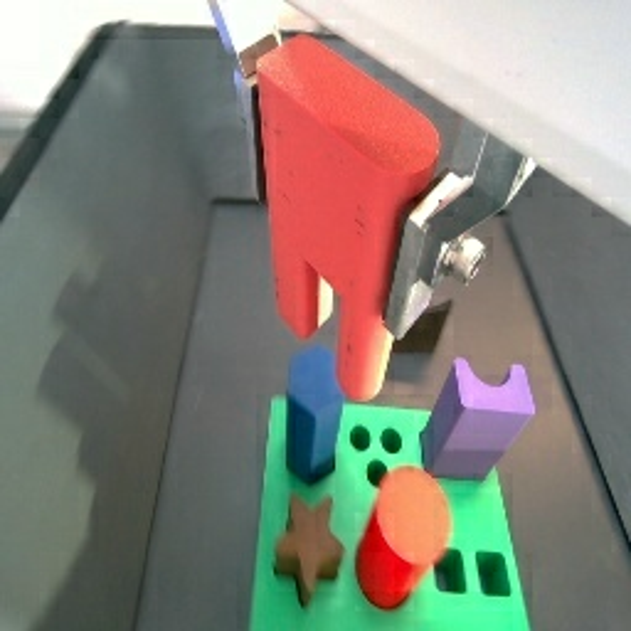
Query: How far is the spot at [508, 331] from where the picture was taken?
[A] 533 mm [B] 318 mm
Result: [A] 533 mm
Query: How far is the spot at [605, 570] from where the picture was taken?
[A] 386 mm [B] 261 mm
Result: [A] 386 mm
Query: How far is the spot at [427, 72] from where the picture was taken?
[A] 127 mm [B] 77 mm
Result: [B] 77 mm
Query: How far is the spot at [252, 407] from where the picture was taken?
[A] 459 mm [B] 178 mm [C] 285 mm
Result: [A] 459 mm
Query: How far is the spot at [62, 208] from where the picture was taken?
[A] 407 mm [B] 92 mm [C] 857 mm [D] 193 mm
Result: [A] 407 mm
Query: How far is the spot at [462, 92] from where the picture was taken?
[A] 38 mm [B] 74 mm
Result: [B] 74 mm
